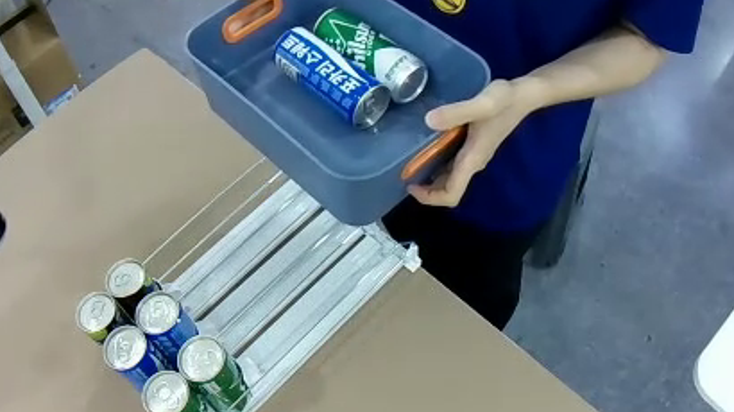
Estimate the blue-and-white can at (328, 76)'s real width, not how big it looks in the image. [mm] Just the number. 49
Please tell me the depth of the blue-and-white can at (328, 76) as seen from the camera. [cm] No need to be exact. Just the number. 62
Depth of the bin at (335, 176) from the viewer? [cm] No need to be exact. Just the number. 53
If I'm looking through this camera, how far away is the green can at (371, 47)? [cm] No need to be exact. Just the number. 64
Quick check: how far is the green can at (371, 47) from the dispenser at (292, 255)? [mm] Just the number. 323
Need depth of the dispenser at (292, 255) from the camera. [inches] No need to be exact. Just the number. 34
